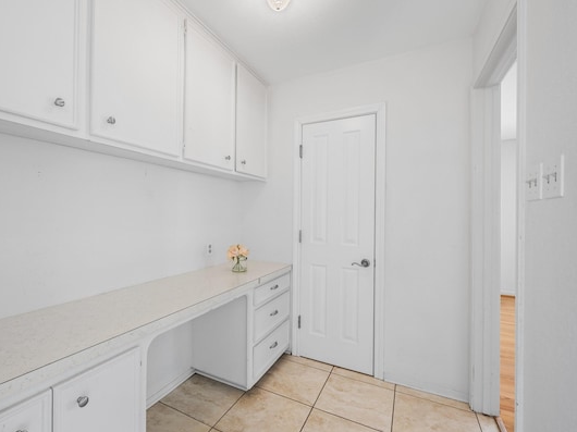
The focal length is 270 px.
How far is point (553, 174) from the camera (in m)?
0.78
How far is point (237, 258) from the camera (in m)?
2.11
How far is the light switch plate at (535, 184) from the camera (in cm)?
90.7
